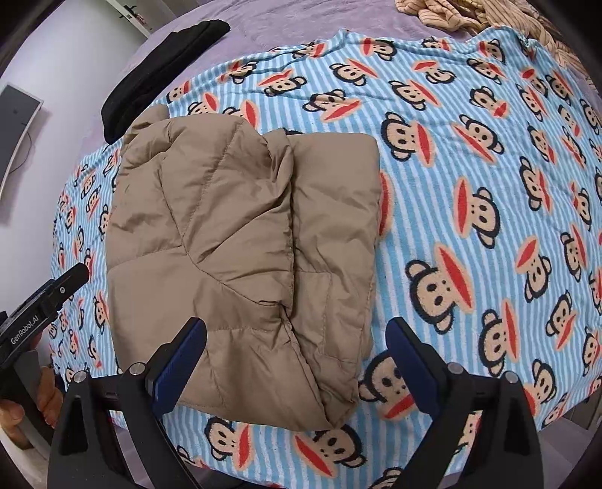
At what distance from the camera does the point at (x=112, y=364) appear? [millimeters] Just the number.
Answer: 236
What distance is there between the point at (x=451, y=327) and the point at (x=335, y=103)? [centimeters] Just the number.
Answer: 29.9
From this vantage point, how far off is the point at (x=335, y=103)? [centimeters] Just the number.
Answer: 25.7
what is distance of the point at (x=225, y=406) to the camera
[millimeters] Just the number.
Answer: 125
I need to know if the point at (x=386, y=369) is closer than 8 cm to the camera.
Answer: no
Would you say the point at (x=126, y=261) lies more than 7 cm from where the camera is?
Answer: yes
